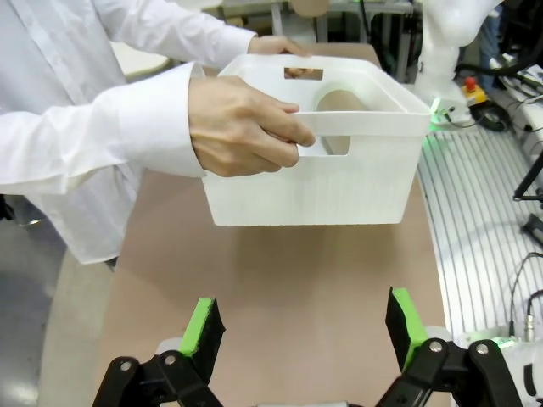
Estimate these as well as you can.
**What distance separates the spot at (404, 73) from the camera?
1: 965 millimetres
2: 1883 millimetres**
2: 1883 millimetres

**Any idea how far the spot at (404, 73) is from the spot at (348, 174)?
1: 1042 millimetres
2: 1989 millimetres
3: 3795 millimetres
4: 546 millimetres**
2: 1989 millimetres

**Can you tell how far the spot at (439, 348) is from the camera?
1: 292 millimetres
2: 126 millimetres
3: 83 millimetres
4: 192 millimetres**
3: 83 millimetres

